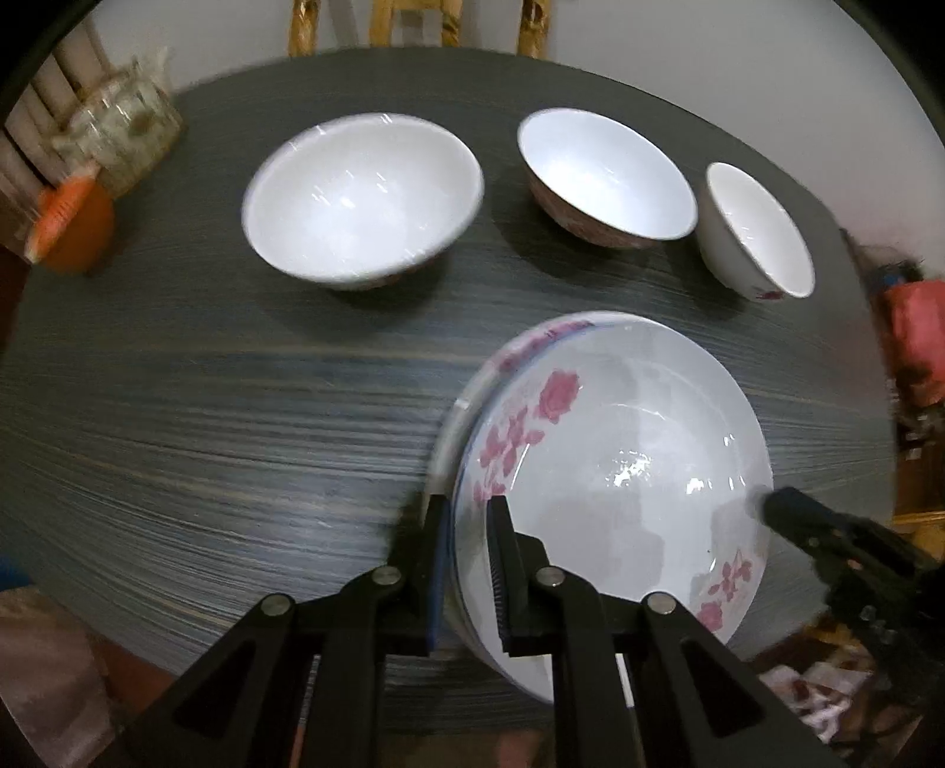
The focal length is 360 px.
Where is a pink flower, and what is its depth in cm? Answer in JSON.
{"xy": [559, 393], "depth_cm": 14.0}
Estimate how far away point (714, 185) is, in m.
0.172
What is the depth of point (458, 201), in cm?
15.0
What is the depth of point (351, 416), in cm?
17.1
